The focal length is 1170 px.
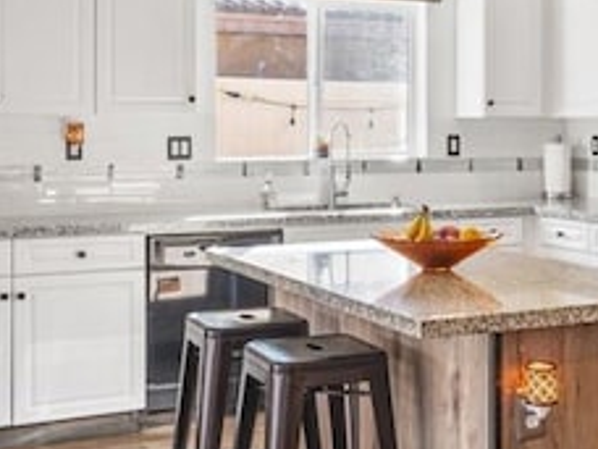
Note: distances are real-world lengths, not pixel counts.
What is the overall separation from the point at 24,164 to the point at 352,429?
278 centimetres

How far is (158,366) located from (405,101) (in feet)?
6.85

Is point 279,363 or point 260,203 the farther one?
point 260,203

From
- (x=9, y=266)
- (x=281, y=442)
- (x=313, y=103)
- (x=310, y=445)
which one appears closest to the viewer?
(x=281, y=442)

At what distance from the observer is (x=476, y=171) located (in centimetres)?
659

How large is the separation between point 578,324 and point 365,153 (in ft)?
12.4

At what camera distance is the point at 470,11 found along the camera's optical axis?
6.27 metres

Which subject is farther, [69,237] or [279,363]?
[69,237]

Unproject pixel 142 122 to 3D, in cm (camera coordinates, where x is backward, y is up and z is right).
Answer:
(-585, 50, -74)

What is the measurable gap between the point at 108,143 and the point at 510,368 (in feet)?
11.6

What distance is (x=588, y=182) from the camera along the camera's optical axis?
6519 millimetres

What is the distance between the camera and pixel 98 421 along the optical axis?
17.5 ft

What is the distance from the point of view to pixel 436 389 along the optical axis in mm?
2926

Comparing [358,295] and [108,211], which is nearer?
[358,295]

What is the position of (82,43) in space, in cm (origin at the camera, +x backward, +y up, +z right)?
(-546, 82, -96)

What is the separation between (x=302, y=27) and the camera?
623 cm

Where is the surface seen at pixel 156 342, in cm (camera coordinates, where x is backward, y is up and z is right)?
(-537, -52, -61)

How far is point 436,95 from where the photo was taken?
6464mm

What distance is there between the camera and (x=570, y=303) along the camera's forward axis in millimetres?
2625

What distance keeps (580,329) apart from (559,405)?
184 mm

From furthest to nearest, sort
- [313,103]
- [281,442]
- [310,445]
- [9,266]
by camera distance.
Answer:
[313,103] > [9,266] > [310,445] > [281,442]

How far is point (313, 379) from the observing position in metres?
2.88

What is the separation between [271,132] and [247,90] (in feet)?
0.82
